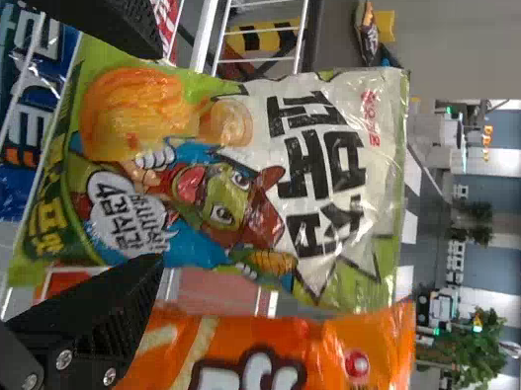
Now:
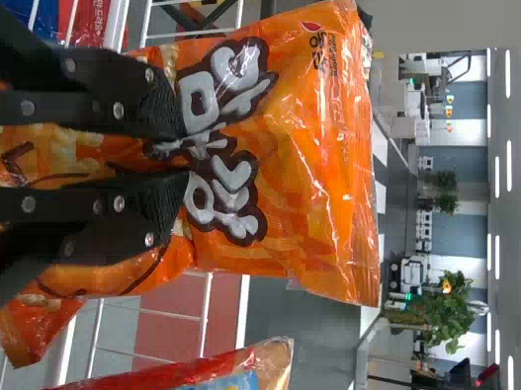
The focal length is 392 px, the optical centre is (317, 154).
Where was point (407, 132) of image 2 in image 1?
[442, 162]
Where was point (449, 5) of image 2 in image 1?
[489, 60]
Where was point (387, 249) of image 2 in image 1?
[416, 280]
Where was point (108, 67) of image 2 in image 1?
moved
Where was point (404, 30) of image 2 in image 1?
[442, 80]
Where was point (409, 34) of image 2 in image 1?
[447, 84]
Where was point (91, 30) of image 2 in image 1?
hidden
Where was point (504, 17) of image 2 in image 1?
out of view
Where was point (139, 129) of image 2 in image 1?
moved
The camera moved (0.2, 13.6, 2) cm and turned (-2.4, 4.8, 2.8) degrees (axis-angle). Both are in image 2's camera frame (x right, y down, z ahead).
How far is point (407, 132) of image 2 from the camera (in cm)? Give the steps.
Match in image 1: (442, 162)
Lens distortion: small
With the camera's turn undone = (442, 162) rotated by (2.4, -4.8, -2.8) degrees = (407, 140)
Disparity in y = 140 - 132 = 8 px, too small to triangulate
Depth ≈ 728.5 cm
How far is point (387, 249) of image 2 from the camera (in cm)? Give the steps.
Match in image 1: (416, 280)
Lens distortion: small
With the camera's turn undone = (416, 280) rotated by (2.4, -4.8, -2.8) degrees = (386, 256)
Disparity in y = 256 - 249 = 7 px, too small to triangulate
Depth ≈ 689.0 cm
